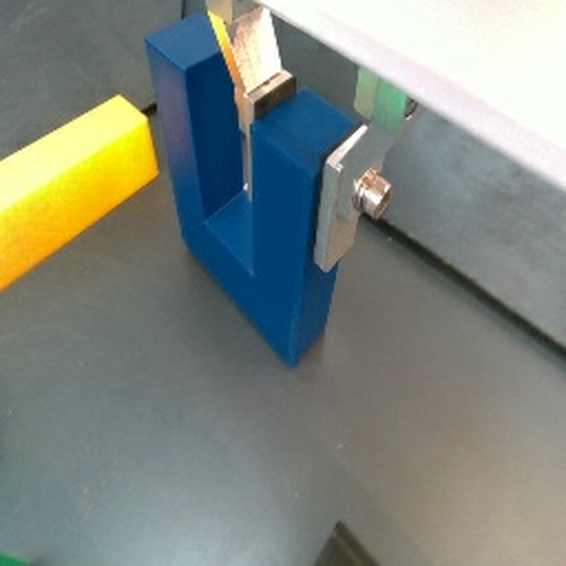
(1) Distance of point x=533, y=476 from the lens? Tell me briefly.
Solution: The camera sees point x=533, y=476 at a depth of 166mm.
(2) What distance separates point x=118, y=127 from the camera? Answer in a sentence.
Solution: The distance from the camera to point x=118, y=127 comes out to 238mm.
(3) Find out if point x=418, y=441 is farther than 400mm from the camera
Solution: No
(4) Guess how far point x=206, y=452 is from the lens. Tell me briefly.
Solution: In camera coordinates, point x=206, y=452 has a depth of 170mm.
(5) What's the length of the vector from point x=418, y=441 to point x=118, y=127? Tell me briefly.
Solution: Straight-line distance, point x=418, y=441 to point x=118, y=127: 239mm.
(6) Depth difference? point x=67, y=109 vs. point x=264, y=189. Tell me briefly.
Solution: The difference in camera distance, point x=67, y=109 minus point x=264, y=189, is 125mm.
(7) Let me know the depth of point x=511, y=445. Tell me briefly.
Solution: The estimated depth of point x=511, y=445 from the camera is 173mm.
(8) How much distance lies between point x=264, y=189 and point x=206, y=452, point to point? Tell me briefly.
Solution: distance from point x=264, y=189 to point x=206, y=452 is roughly 99mm
